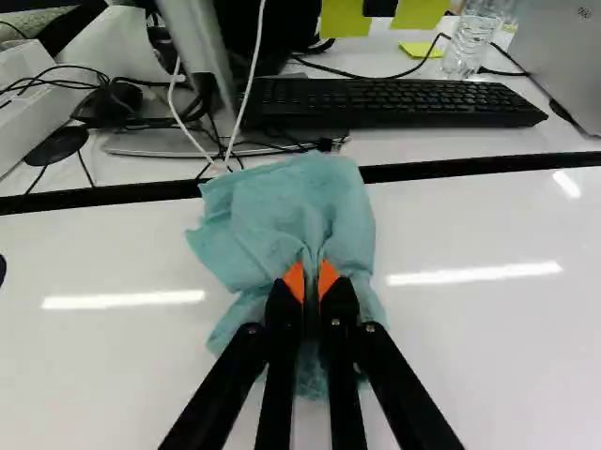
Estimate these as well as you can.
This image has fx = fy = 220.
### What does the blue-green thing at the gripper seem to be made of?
Soft fabric

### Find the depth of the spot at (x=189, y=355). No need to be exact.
18 cm

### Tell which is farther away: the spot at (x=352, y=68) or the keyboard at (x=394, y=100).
The spot at (x=352, y=68)

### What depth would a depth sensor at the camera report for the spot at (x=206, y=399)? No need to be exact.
9 cm

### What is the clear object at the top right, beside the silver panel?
It is a clear plastic bottle.

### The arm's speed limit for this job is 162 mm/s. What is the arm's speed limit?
162 mm/s

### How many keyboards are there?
Just one

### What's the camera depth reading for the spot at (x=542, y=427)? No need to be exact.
15 cm

